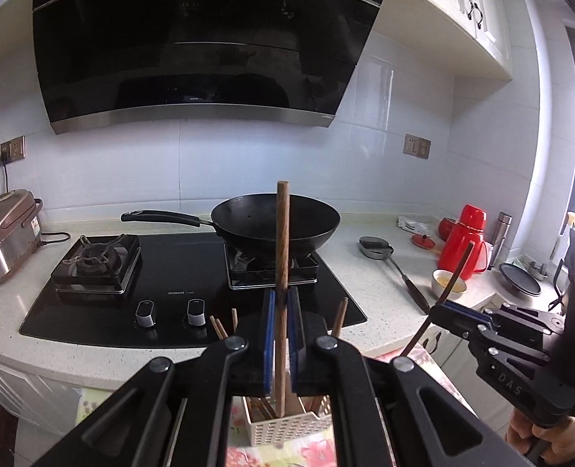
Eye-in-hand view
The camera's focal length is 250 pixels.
The camera is separated from the basket at <288, 427> by 0.265 m.
Going straight from the basket at <288, 427> to point <426, 259> covers 0.734 m.
Between point <426, 259> and point <235, 57>, the one that lies farther from the camera is point <426, 259>.
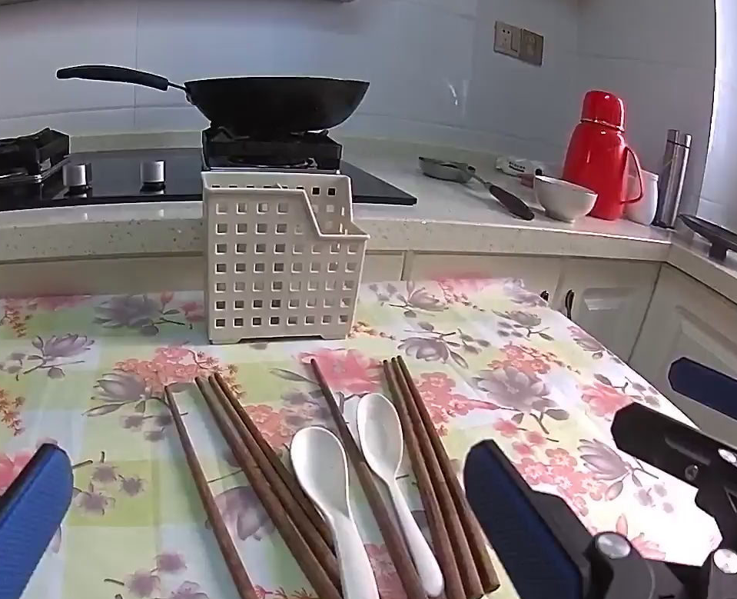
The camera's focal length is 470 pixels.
The camera is separated from point <592, 522> by 0.286 m.
Going straight from the white slotted caddy at <281, 260> to point <150, 564> covers 0.273 m.
Between the white slotted caddy at <281, 260> and point <488, 521>, the one that lies farther from the camera is the white slotted caddy at <281, 260>.
